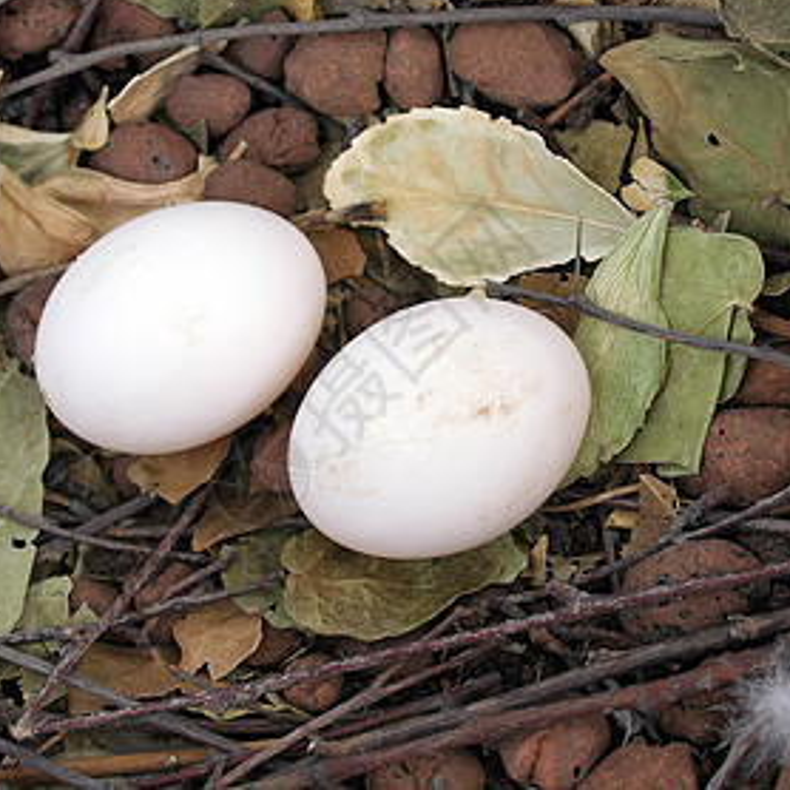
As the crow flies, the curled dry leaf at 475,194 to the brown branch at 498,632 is 0.058 m.
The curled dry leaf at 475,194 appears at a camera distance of 0.245 m.
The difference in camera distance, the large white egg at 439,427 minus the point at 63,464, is -0.036 m.
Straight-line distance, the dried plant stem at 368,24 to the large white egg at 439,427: 0.060 m.
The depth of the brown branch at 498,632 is 0.223 m.
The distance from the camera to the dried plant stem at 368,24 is 0.247 m.
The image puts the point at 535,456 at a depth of 0.221 m.
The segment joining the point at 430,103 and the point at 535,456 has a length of 0.055 m.
